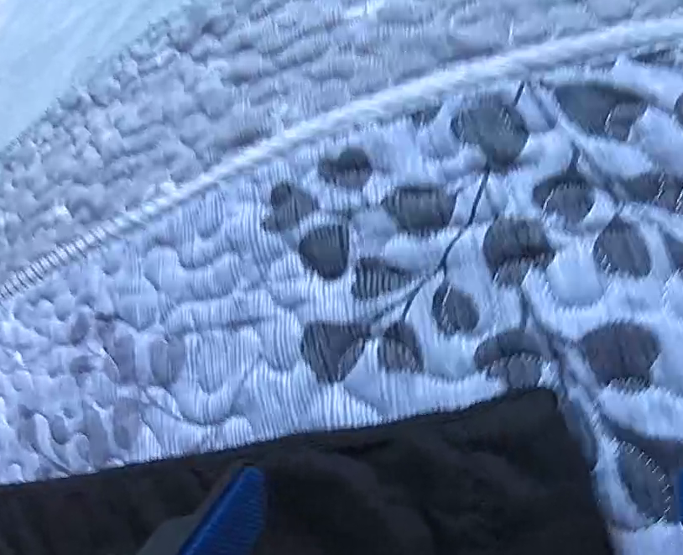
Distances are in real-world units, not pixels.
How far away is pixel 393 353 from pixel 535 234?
0.201ft

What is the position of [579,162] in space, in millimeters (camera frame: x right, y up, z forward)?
(79, 41, 160)

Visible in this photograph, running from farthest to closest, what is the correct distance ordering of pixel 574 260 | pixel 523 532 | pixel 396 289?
1. pixel 396 289
2. pixel 574 260
3. pixel 523 532

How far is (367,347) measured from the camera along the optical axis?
174 millimetres

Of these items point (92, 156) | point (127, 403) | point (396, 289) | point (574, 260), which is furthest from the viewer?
point (92, 156)

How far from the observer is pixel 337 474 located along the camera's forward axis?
0.508ft

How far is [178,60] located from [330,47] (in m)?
0.119

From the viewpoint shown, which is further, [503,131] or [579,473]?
[503,131]

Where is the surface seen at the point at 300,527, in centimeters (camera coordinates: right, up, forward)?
(-1.7, -8.0, 15.4)

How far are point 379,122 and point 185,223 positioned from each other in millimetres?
102

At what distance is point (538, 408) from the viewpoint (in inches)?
5.47

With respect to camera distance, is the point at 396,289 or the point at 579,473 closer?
the point at 579,473

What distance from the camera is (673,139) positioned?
146mm

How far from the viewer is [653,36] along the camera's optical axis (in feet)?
0.527

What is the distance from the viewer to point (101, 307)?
0.815 feet

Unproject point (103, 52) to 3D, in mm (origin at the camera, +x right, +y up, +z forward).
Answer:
(-203, 179, 360)

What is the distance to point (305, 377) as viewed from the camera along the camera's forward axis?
18.1 centimetres

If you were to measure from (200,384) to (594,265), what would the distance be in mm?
155

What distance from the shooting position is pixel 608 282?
143 millimetres

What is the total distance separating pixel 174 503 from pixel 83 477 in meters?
0.064

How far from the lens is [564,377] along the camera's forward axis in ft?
0.461

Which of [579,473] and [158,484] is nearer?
[579,473]

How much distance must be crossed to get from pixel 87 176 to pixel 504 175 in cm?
25.8
